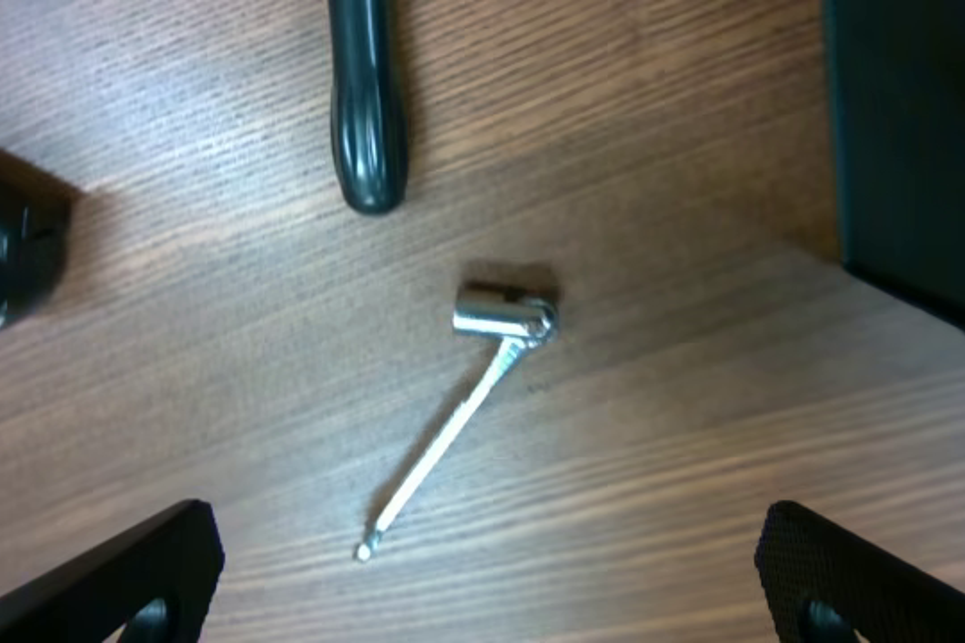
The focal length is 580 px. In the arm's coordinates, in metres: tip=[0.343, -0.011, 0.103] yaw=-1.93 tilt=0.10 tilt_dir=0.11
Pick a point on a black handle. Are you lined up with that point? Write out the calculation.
Black handle: at (369, 115)
Going straight down, the gripper lands at: (507, 319)
Offset right in the picture ≈ -0.039 m
Offset up in the picture ≈ 0.062 m
Picture right, in the arm's axes = (cos(yaw), sin(yaw)) = (cos(-1.93), sin(-1.93)) = (-0.352, -0.936)
Picture up, in the arm's axes = (-sin(yaw), cos(yaw)) = (0.936, -0.352)
Move = offset right × picture right + offset up × picture up = -0.039 × (-0.352, -0.936) + 0.062 × (0.936, -0.352) = (0.072, 0.015) m
Goal = tip + move = (0.343, -0.011) + (0.072, 0.015) = (0.415, 0.004) m
Distance to move = √(0.072² + 0.015²) = 0.074 m
Lined up (within 0.02 m)? 0.074 ≥ 0.02, so no
